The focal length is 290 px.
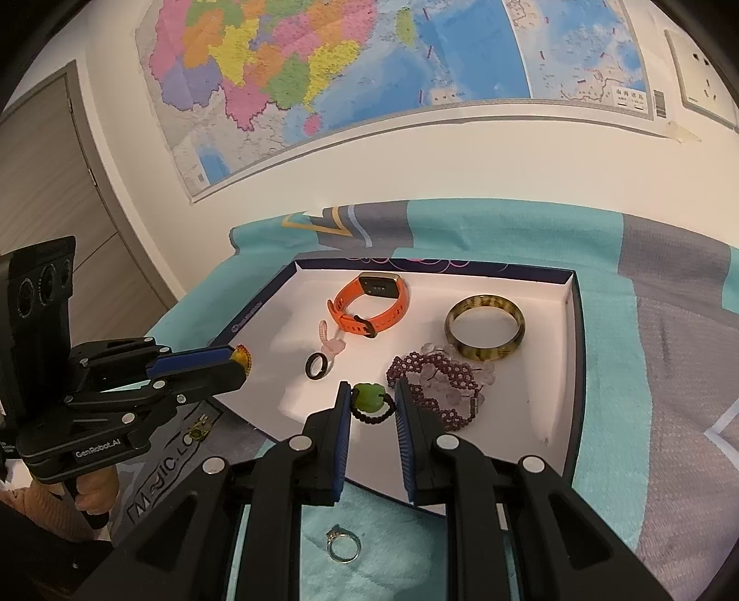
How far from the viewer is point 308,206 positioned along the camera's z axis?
430 mm

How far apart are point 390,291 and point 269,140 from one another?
0.34 metres

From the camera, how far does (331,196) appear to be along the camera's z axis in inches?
15.52

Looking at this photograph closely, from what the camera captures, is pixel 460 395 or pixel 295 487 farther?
pixel 460 395

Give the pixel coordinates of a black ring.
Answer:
(319, 365)

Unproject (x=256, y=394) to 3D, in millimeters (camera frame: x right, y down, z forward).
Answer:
(-99, 64, 224)

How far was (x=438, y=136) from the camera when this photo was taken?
0.26 meters

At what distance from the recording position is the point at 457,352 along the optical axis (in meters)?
0.20

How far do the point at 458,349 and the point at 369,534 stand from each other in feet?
0.44

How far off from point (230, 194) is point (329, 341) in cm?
48.0

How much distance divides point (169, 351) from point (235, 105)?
0.44 meters

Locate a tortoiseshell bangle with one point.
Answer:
(485,333)

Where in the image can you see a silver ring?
(343,548)

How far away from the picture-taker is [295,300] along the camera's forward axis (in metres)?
0.31

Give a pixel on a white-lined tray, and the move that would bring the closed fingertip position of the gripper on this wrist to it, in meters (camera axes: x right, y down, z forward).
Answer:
[554,416], offset (0.109, 0.021, 0.007)

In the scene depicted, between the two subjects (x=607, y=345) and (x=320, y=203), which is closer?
(x=607, y=345)

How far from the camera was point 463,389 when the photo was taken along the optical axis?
157 mm

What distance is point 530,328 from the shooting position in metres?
0.19

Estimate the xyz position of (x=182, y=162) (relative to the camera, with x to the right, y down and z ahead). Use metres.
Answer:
(-0.474, -0.396, 0.514)

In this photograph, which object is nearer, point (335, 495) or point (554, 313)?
point (335, 495)

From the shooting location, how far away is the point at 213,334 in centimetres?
32.3

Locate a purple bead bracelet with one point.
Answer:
(439,384)

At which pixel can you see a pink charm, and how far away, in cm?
[332,344], 23.2 cm
